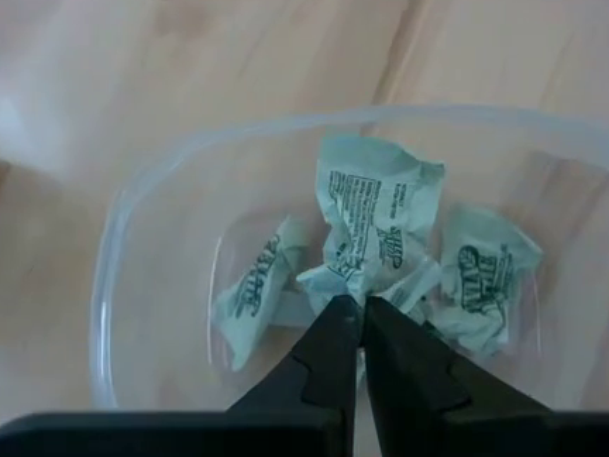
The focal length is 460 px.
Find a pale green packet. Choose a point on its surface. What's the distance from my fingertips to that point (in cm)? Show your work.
Where the fingertips would meet: at (360, 317), depth ≈ 11.0 cm
Pale green packet: at (491, 254), depth ≈ 14.6 cm
Ahead = object depth - fingertip depth = 14.6 - 11.0 = 3.6 cm
Right of the fingertips ≈ 4.5 cm
Down from the fingertips ≈ -1.3 cm
Distance = sqrt(ahead^2 + right^2 + down^2) = sqrt(3.6^2 + 4.5^2 + (-1.3)^2) = 5.9 cm
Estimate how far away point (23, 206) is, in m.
0.193
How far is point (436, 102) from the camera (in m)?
0.171
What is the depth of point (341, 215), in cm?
11.4
